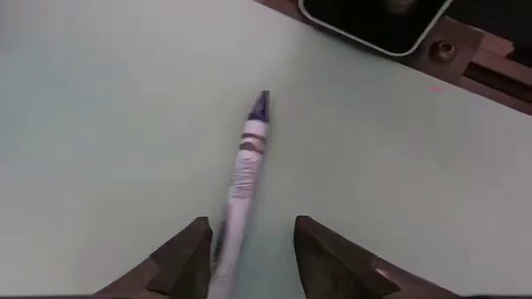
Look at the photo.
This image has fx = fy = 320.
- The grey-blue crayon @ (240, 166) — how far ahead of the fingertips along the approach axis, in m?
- The approach-axis offset between the TCP and the grey-blue crayon @ (240, 166) is 0.011 m.
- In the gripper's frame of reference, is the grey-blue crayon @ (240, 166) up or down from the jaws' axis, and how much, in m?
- The up/down offset of the grey-blue crayon @ (240, 166) from the tool axis, in the end effector's frame, is 0.021 m up.
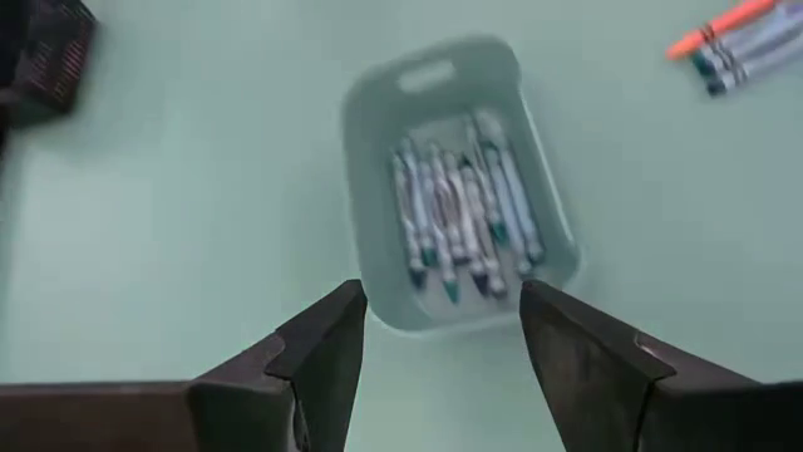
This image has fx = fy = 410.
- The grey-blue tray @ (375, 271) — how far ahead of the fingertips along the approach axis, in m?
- The approach-axis offset between the TCP and the grey-blue tray @ (375, 271) is 0.090 m.
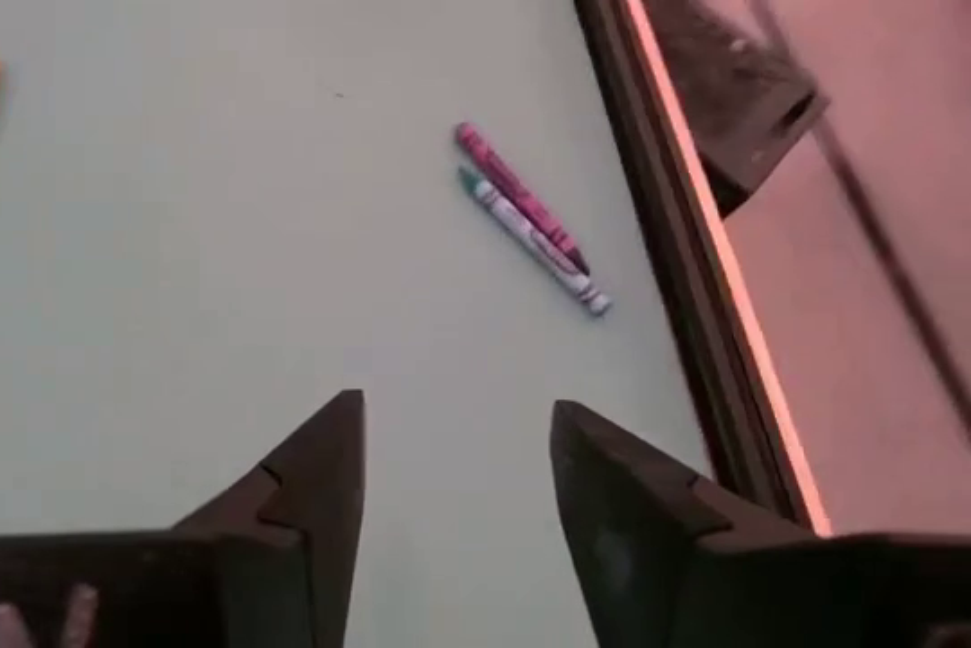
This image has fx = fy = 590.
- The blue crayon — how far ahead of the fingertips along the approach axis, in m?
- The approach-axis offset between the TCP and the blue crayon is 0.158 m.
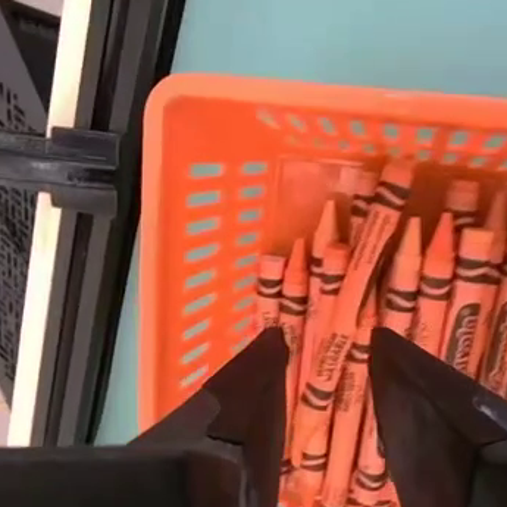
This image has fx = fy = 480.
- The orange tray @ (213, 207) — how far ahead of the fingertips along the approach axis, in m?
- The approach-axis offset between the TCP and the orange tray @ (213, 207) is 0.027 m.
